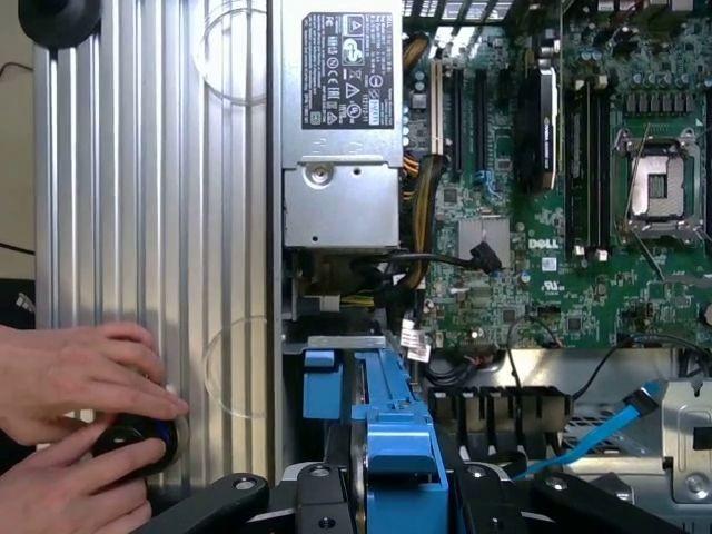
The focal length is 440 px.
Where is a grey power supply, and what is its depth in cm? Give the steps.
Location: (339, 124)
Edges: (283, 124), (402, 124)
Span in the image = 402 - 283 = 119 px
Real span ≈ 6.5 cm
Depth = focal length * real span / span in the image = 440 * 6.5 / 119 = 24.0 cm
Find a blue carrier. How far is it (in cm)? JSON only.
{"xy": [399, 446], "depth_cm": 11.2}
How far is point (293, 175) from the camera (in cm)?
24.1
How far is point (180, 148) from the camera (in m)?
0.41
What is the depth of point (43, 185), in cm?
41.2
